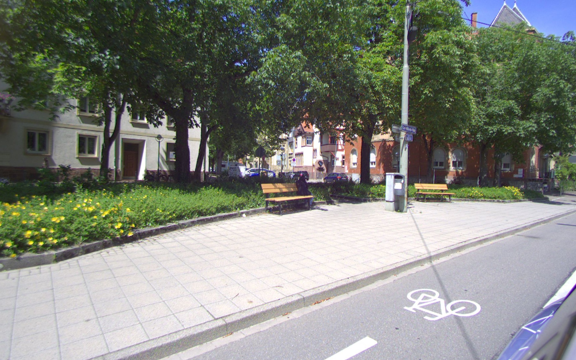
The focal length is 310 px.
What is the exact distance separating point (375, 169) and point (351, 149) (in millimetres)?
6826

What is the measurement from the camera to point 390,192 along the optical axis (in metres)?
11.0

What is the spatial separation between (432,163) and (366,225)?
2852 cm

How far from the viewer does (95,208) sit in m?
5.05

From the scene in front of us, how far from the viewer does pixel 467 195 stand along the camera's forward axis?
16331mm

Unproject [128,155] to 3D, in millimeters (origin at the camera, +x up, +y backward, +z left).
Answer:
(2006, -25877, 13541)

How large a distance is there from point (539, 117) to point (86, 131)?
3011cm

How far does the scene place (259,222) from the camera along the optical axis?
24.0ft

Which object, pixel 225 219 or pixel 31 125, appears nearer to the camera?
pixel 225 219

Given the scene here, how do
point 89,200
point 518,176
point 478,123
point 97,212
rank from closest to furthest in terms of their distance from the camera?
point 97,212, point 89,200, point 478,123, point 518,176

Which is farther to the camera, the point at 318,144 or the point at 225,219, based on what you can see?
the point at 318,144

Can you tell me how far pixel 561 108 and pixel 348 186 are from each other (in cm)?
1533

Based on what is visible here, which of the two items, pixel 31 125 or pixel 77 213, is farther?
pixel 31 125

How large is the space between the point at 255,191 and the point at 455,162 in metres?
33.0

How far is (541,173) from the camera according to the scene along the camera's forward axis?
122ft

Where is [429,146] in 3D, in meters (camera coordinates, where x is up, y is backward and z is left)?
(3.79, -35.82, -16.44)

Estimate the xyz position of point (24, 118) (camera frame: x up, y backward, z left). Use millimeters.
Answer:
(3884, -19888, 17225)

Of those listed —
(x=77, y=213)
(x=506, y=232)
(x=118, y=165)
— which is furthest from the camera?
(x=118, y=165)

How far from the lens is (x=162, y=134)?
88.9 ft

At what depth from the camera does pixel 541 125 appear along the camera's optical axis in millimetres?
18001

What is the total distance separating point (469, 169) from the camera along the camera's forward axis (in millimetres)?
35108

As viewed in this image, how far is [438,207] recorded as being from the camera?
41.2ft

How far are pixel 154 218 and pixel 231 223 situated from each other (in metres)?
1.72
